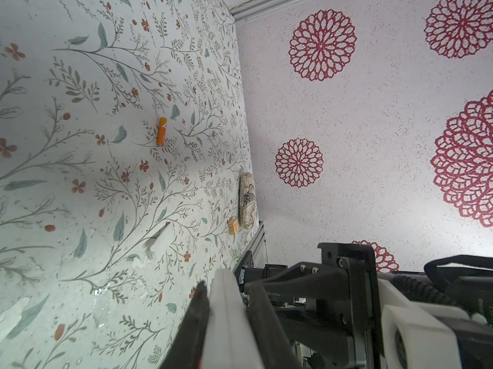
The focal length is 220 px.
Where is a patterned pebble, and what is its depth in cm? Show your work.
Location: (247, 201)
Endpoints: (247, 172), (247, 228)
Apparent span = 228 − 172 = 56 px
Actual span ≈ 15.6 cm
Depth = focal length × actual span / apparent span = 220 × 15.6 / 56 = 61.3 cm
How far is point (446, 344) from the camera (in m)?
0.098
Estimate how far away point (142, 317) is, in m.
0.277
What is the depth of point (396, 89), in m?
0.676
